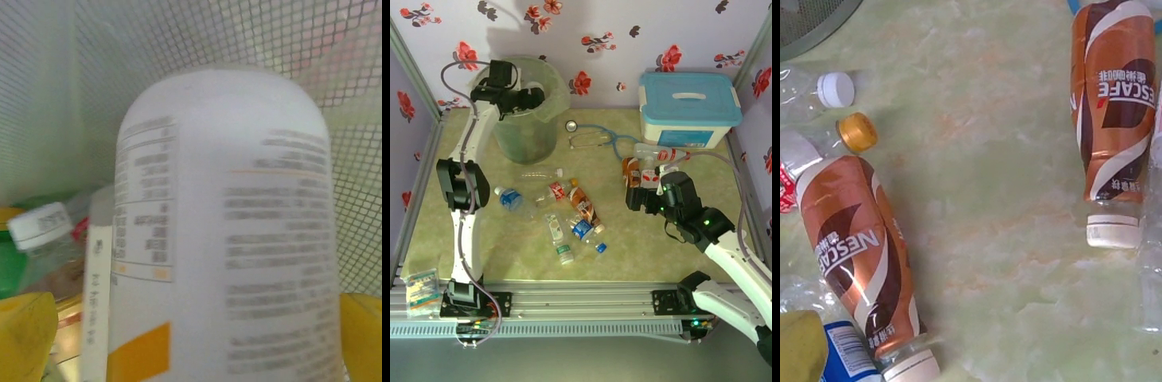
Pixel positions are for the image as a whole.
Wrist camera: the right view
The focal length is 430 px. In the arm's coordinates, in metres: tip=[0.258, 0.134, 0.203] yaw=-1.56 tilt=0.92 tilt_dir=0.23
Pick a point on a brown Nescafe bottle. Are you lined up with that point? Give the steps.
Brown Nescafe bottle: at (1114, 106)
Going straight down, the gripper lands at: (1121, 350)
Error right in the image ≈ 0.016 m
Error up in the image ≈ 0.137 m
Image right, in the arm's axes = (cos(yaw), sin(yaw)) = (cos(-1.56), sin(-1.56)) = (0.011, -1.000)
Image up, in the arm's axes = (-sin(yaw), cos(yaw)) = (1.000, 0.011)
Move = error right × image right + error up × image up = 0.016 × (0.011, -1.000) + 0.137 × (1.000, 0.011) = (0.137, -0.014) m
Goal = tip + move = (0.258, 0.134) + (0.137, -0.014) = (0.395, 0.120) m
Length of the move = √(0.137² + (-0.014)²) = 0.138 m
Lined up (within 0.02 m)? 0.138 ≥ 0.02, so no
